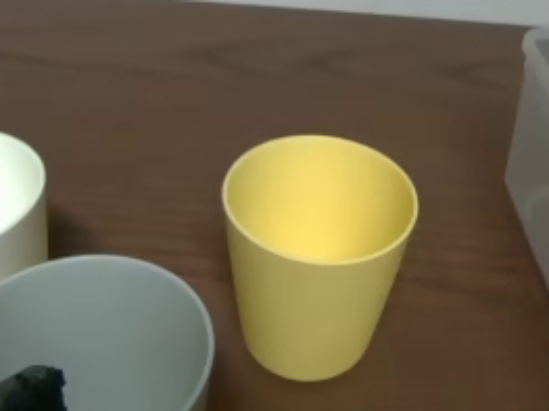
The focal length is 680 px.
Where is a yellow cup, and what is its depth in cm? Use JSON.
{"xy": [320, 199], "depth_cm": 30.2}
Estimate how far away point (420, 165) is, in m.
0.434
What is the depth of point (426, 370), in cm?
30.5
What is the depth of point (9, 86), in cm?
44.3
